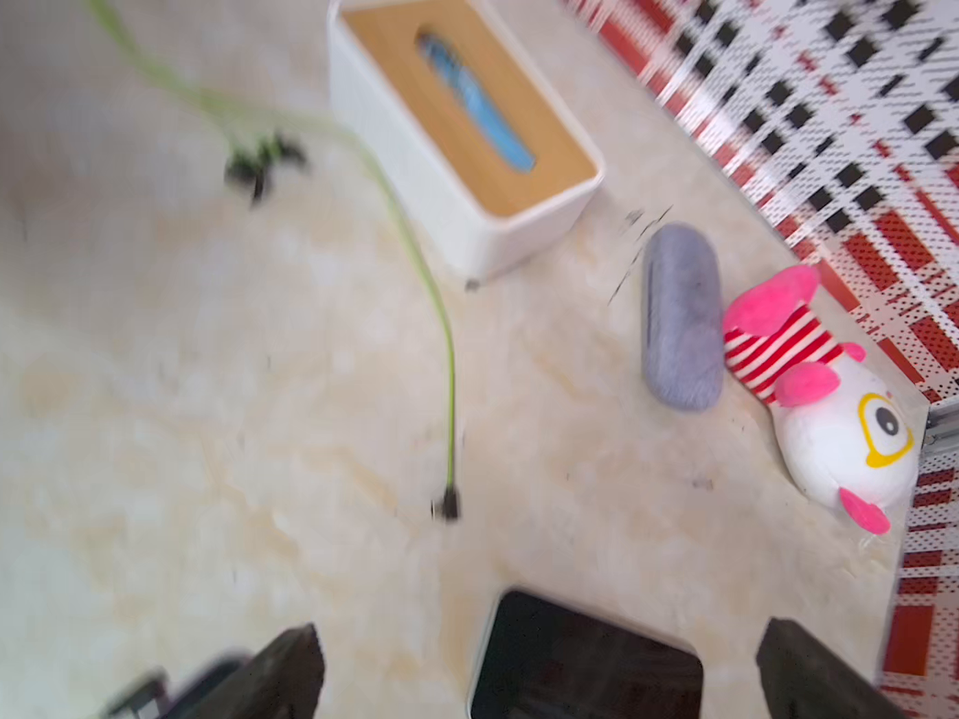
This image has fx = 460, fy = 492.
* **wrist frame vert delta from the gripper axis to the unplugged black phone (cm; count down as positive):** 17.1
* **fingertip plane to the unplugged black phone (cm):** 11.0
